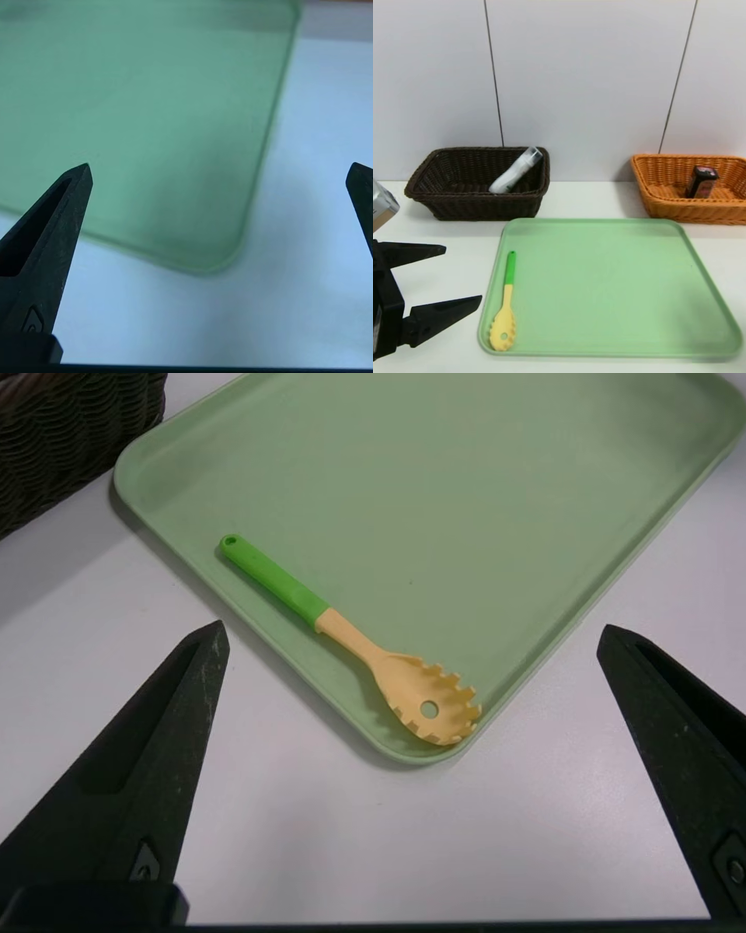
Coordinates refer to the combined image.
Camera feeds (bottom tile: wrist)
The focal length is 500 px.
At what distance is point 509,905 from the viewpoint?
234 mm

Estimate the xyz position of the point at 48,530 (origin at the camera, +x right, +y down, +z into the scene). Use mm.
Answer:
(-193, -73, 297)

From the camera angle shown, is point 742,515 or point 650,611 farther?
point 742,515

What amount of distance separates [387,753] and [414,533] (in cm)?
13.9

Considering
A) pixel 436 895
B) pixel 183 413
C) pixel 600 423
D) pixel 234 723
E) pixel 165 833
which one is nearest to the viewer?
pixel 165 833

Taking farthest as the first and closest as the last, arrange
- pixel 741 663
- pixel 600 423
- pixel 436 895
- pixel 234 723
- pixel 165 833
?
pixel 600 423
pixel 741 663
pixel 234 723
pixel 436 895
pixel 165 833

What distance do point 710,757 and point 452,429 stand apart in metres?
0.315

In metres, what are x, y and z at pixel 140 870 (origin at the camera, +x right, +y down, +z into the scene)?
(-0.035, 0.033, 0.075)

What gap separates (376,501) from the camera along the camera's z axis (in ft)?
1.043

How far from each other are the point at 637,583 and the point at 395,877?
0.739 feet

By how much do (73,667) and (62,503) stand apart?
0.109 meters

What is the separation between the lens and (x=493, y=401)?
359mm

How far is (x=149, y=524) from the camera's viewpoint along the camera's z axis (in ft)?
0.955

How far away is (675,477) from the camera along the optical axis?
342 millimetres

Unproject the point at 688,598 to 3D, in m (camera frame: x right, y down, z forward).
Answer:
(0.195, -0.033, 0.306)

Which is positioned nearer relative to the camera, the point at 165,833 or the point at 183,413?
the point at 165,833

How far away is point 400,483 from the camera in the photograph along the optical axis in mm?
325

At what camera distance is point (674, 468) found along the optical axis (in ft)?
1.133

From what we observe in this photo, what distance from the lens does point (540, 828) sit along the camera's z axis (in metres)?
0.248

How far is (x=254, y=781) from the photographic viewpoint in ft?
0.816

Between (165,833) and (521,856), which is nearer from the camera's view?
(165,833)

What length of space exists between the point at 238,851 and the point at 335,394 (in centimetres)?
30.1

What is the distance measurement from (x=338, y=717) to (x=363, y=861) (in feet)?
0.236
